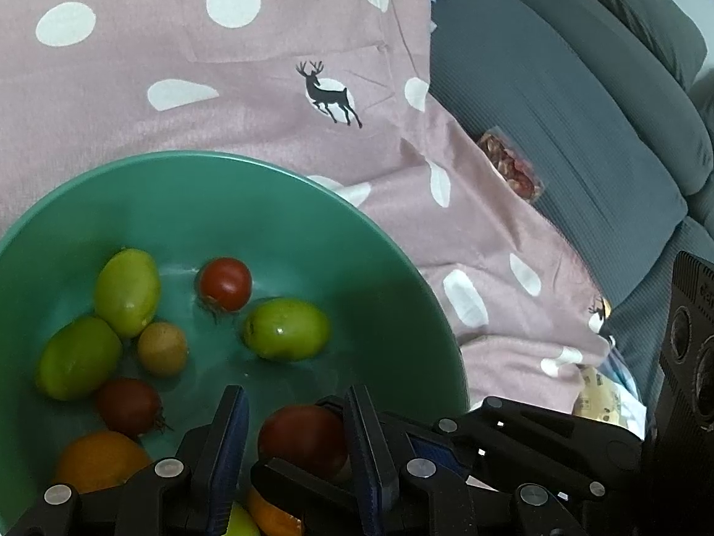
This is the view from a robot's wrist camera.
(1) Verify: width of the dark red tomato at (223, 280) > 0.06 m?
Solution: No.
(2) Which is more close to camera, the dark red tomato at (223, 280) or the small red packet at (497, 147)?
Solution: The dark red tomato.
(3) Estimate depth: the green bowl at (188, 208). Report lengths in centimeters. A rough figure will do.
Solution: 19 cm.
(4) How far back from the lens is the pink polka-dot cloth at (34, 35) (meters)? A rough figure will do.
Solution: 0.25 m.
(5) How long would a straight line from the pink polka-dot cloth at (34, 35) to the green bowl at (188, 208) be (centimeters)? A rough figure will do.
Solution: 32 cm.
